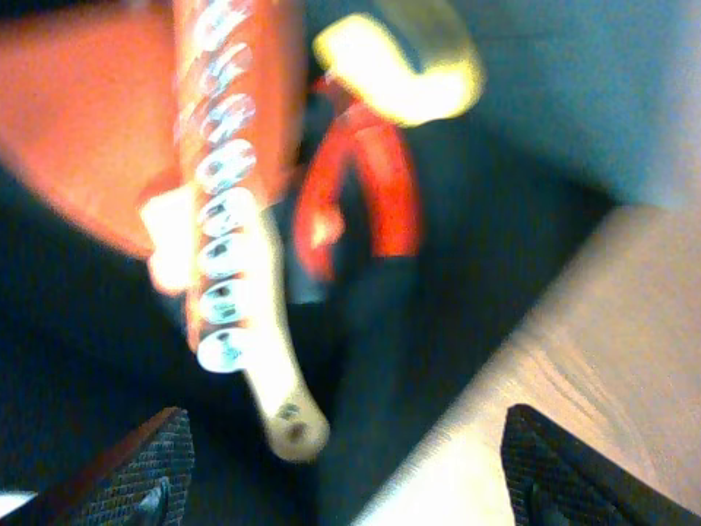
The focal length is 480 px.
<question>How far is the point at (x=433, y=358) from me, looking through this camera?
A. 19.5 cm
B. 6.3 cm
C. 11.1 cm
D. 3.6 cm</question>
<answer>A</answer>
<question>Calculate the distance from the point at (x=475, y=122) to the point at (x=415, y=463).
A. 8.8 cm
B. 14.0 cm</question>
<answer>B</answer>
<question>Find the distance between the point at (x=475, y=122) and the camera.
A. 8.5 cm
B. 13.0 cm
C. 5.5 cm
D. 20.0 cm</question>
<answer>D</answer>
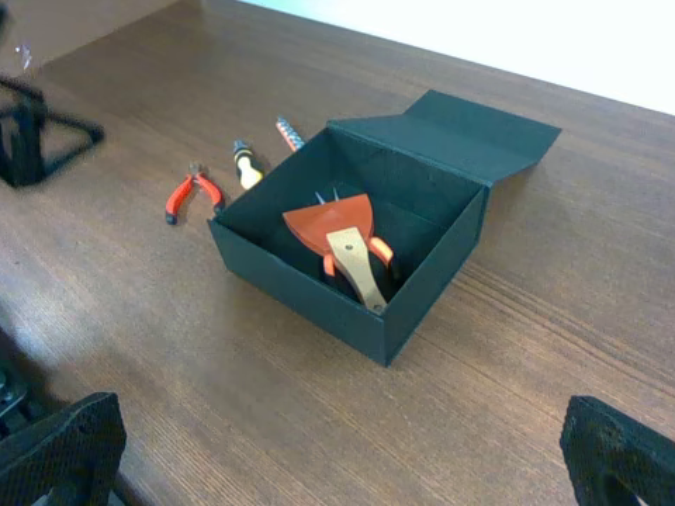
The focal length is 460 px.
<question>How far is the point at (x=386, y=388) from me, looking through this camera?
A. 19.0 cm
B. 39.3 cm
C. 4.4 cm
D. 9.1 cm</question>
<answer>B</answer>
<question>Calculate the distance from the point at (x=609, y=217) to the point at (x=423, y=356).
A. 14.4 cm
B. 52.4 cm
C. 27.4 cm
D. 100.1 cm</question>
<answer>C</answer>
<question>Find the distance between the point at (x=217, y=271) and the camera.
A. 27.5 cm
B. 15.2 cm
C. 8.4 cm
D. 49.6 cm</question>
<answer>D</answer>
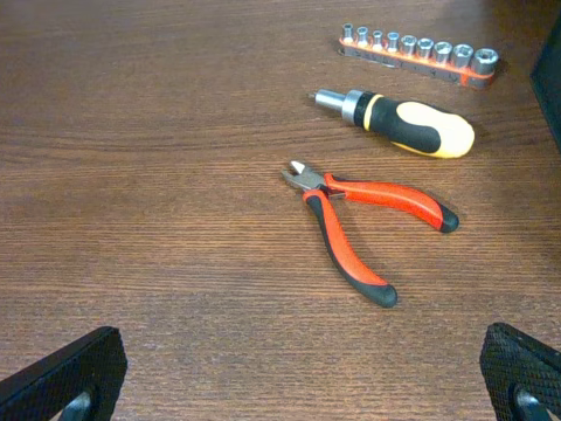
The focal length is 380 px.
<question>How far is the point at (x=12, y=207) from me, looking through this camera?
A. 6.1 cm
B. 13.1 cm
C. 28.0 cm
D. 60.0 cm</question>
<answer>C</answer>
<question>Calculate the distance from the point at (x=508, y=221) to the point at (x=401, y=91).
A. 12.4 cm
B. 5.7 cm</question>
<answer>A</answer>
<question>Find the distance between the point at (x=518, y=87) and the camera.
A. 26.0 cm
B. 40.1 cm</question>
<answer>A</answer>
